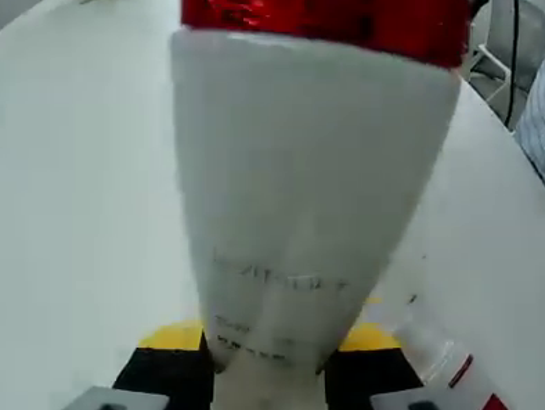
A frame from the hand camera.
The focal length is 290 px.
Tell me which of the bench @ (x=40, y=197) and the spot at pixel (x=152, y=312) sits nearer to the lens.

spot at pixel (x=152, y=312)

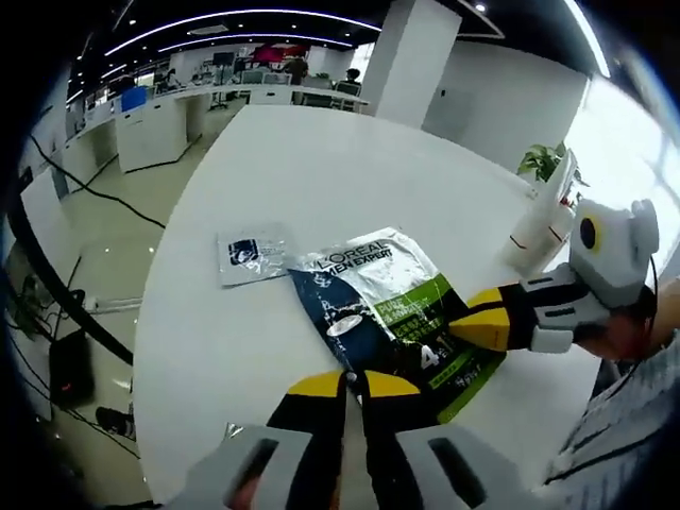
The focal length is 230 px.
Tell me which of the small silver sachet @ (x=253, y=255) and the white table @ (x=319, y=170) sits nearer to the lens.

small silver sachet

